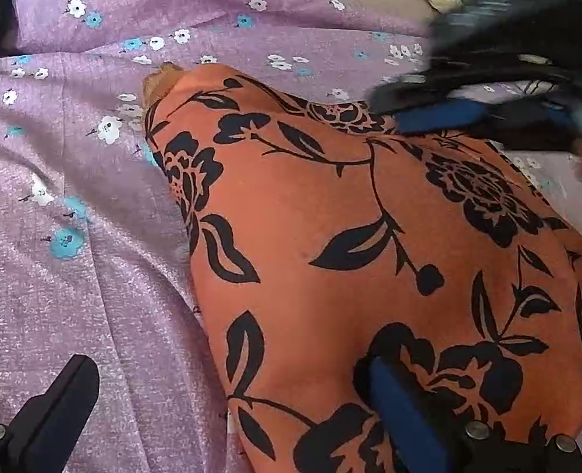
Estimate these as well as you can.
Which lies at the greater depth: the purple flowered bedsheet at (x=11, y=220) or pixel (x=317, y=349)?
The purple flowered bedsheet at (x=11, y=220).
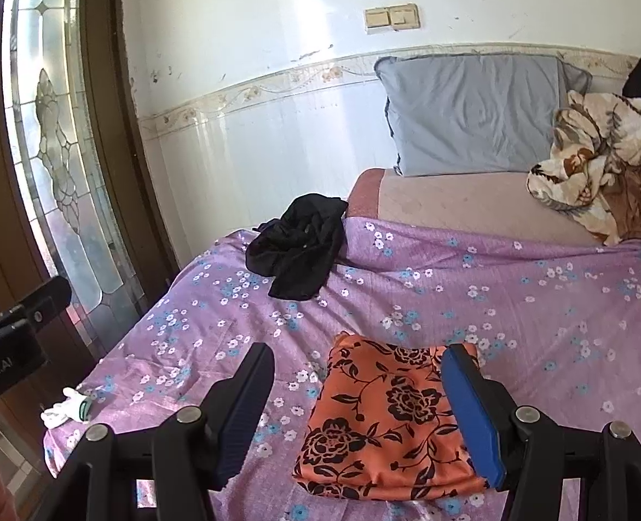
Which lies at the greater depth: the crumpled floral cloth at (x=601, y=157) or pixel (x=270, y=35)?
Pixel (x=270, y=35).
